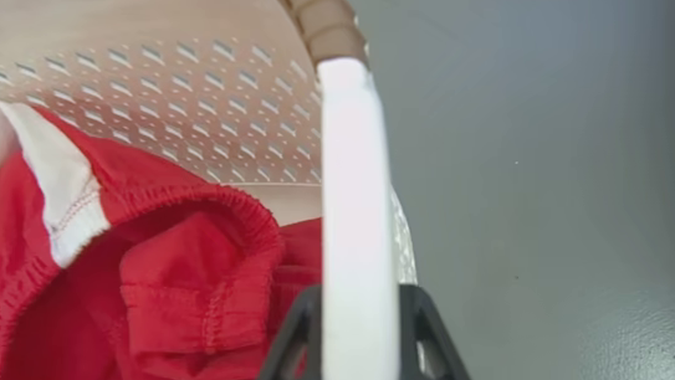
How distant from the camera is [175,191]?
0.20 m

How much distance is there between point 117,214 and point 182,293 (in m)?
0.03

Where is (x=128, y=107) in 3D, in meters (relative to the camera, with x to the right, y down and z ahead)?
(-0.070, -0.028, 0.209)

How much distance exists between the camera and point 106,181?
20.0 centimetres

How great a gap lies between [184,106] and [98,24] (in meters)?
0.04

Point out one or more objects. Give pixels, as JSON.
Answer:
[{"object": "white bar", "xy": [352, 170]}]

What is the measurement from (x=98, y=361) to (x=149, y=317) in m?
0.04

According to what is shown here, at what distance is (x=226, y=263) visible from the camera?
19.9 cm

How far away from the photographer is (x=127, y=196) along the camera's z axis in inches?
7.72

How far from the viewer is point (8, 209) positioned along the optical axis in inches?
8.07

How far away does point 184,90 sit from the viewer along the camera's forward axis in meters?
0.20

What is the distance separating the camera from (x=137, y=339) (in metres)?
0.18

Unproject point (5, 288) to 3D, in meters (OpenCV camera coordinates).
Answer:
(-0.107, 0.032, 0.193)

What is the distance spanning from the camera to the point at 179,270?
19.0cm
